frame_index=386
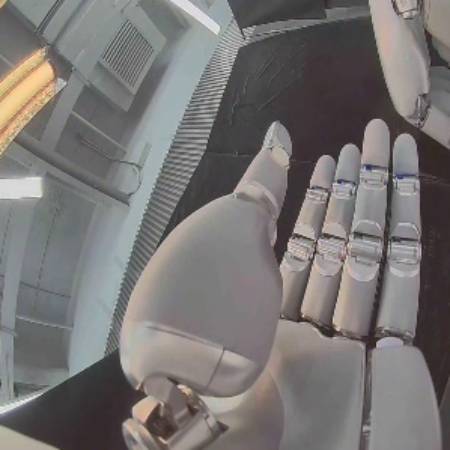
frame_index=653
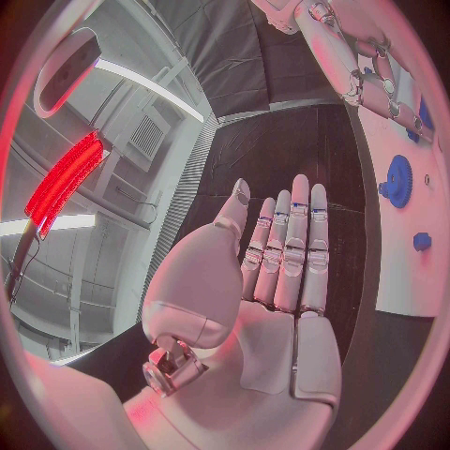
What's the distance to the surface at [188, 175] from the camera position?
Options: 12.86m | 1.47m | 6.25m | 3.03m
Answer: 1.47m
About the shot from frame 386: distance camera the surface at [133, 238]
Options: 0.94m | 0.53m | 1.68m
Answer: 1.68m
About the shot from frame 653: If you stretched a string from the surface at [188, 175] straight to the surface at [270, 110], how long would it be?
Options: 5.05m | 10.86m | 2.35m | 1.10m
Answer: 1.10m
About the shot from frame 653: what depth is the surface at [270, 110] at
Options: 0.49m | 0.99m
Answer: 0.99m
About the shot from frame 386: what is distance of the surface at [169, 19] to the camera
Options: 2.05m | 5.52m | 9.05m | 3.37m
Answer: 2.05m
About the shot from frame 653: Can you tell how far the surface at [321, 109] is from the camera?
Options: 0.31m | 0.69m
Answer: 0.69m
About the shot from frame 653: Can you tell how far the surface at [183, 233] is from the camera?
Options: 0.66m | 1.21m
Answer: 1.21m
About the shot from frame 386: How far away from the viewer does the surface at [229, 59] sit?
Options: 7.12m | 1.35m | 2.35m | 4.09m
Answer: 1.35m
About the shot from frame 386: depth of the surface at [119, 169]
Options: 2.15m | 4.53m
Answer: 2.15m
